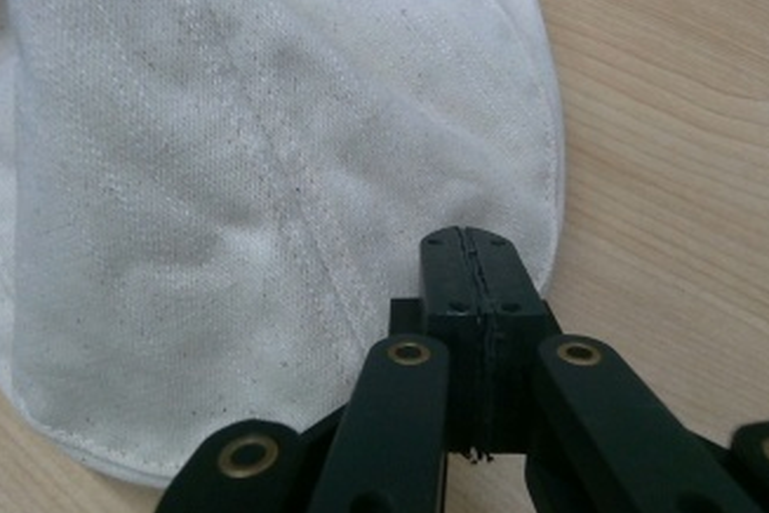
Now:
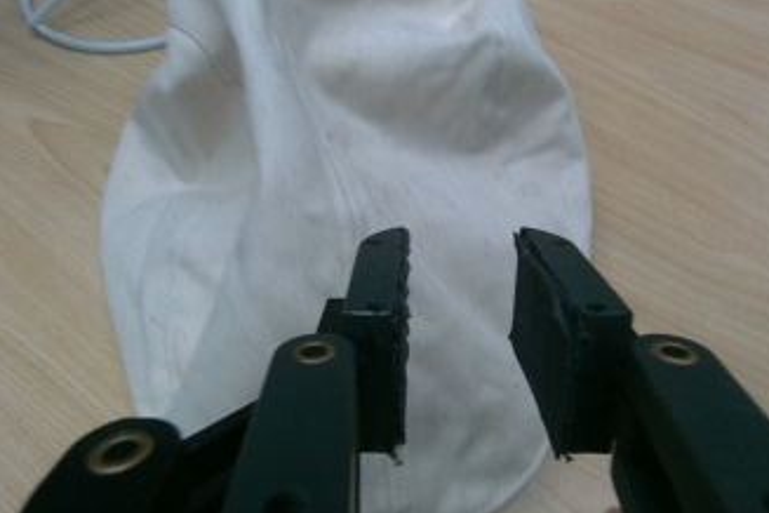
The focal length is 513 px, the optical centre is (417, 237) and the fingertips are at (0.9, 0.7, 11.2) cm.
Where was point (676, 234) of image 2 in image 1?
[682, 80]
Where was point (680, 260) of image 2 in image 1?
[687, 112]
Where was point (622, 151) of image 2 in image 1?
out of view
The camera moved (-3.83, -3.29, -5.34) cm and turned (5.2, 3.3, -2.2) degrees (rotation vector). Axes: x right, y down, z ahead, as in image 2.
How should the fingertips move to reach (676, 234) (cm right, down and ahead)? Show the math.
In image 1: (682, 80)
Lens distortion: small
With the camera's turn undone = (682, 80) rotated by (-5.2, -3.3, 2.2) degrees = (645, 142)
Disparity in y = 142 - 234 = -92 px
Pixels from centre = 142 - 237 = -95 px
Depth = (focal length * move down - pixels from centre * move ahead) / disparity = (513 * (-3.29) - (-95) * (-5.34)) / (-92) = (-1687.77 - 507.3) / (-92) = -2195.07 / (-92) = 23.9 cm
Right of the camera = (x - centre x) * depth / focal length = (676 - 417) * 23.9 / 513 = 12.1 cm
Down from the camera = (y - centre y) * depth / focal length = (234 - 237) * 23.9 / 513 = -0.1 cm
From the fingertips = (right, down, depth) - fingertips = (12.1, -0.1, 23.9) - (0.9, 0.7, 11.2) = (11.2, -0.8, 12.7) cm
Between the fingers? no
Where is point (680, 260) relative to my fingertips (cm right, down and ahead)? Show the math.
In image 1: (687, 112)
Lens distortion: small
With the camera's turn undone = (687, 112) rotated by (-5.2, -3.3, 2.2) degrees = (650, 173)
Disparity in y = 173 - 260 = -87 px
Pixels from centre = 173 - 237 = -64 px
Depth = (focal length * move down - pixels from centre * move ahead) / disparity = (513 * (-3.29) - (-64) * (-5.34)) / (-87) = (-1687.77 - 341.76) / (-87) = -2029.53 / (-87) = 23.3 cm
Right of the camera = (x - centre x) * depth / focal length = (680 - 417) * 23.3 / 513 = 11.9 cm
Down from the camera = (y - centre y) * depth / focal length = (260 - 237) * 23.3 / 513 = 1.0 cm
From the fingertips = (right, down, depth) - fingertips = (11.9, 1.0, 23.3) - (0.9, 0.7, 11.2) = (11.0, 0.3, 12.1) cm
Between the fingers? no
